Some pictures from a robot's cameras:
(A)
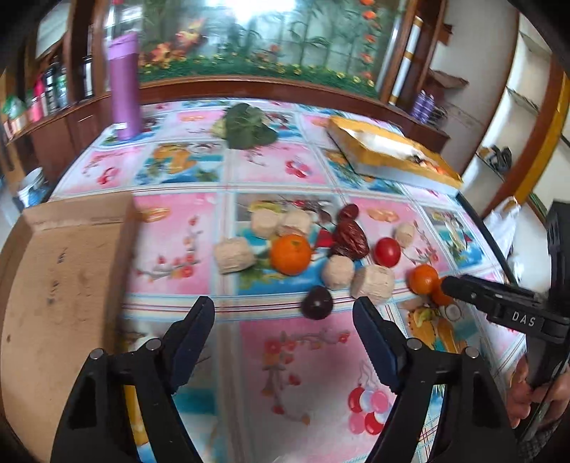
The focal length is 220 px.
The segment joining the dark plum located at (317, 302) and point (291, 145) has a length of 287 mm.
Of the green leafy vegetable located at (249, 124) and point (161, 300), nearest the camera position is point (161, 300).
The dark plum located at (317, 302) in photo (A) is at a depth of 155 mm.
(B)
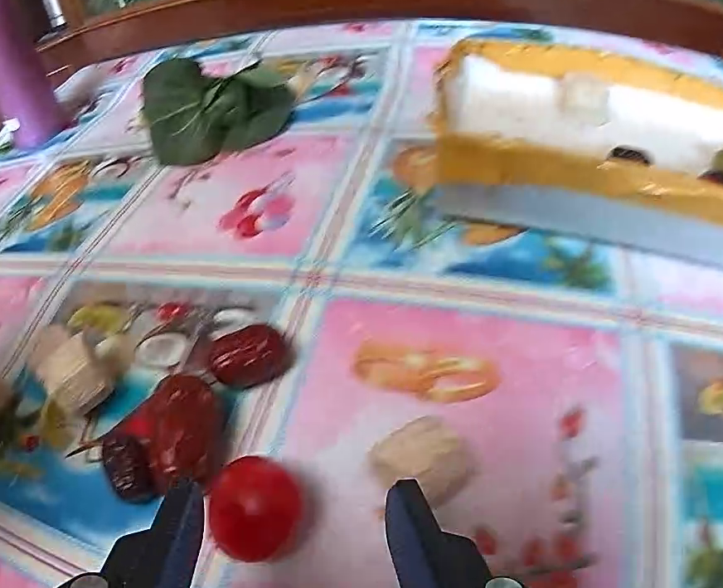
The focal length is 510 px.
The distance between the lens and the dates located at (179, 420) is 155 mm.
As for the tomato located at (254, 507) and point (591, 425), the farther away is point (591, 425).
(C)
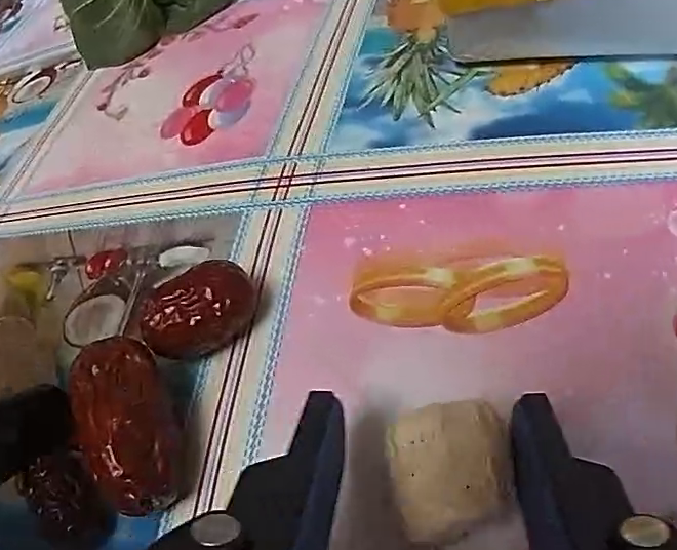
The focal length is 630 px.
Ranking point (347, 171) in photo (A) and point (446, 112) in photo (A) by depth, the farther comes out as point (446, 112) in photo (A).
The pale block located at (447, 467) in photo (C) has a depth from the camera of 111 mm.
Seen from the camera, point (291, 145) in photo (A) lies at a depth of 353 mm.
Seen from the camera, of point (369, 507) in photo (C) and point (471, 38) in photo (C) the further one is point (471, 38) in photo (C).
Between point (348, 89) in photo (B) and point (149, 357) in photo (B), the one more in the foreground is point (149, 357) in photo (B).
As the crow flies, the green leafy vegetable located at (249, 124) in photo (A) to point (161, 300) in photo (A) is 289 mm.
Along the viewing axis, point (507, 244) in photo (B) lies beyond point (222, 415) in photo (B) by 53 mm.
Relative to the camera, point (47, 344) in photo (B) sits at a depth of 194 mm.
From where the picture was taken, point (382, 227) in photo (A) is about 254 mm away.
